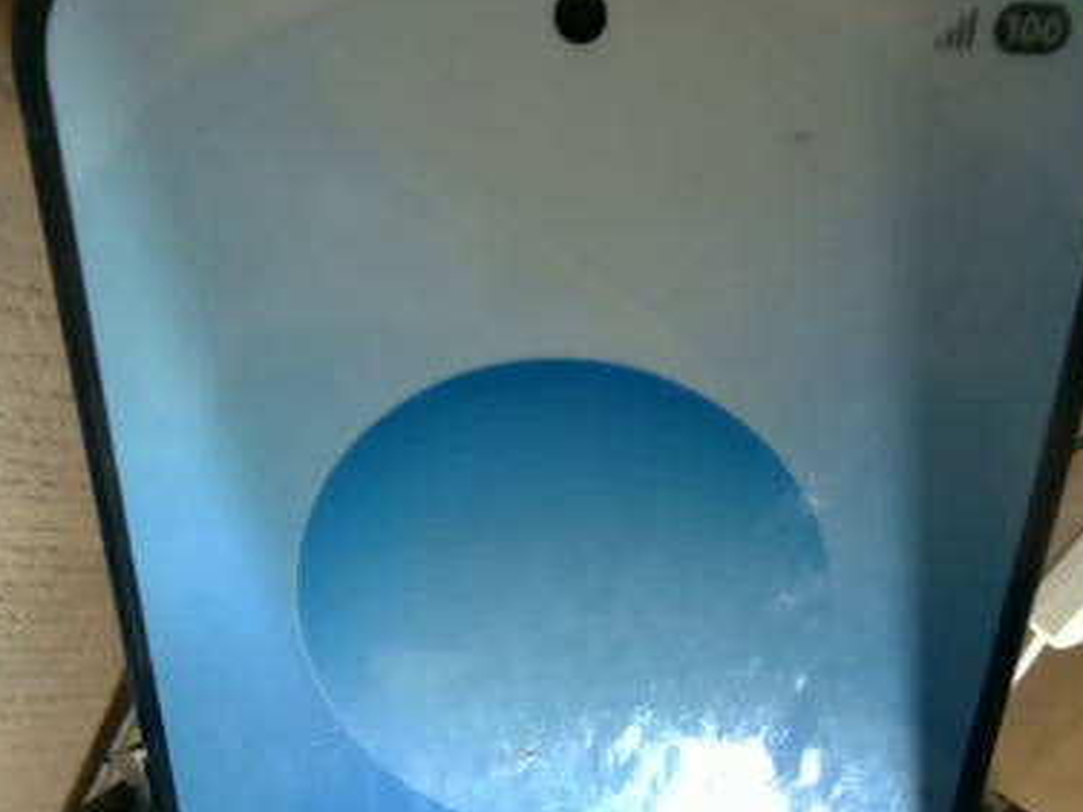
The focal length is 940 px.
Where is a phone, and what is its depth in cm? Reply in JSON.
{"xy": [586, 289], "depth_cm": 6.4}
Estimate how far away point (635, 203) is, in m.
0.06
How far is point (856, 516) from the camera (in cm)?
7.1
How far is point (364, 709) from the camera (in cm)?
7.9
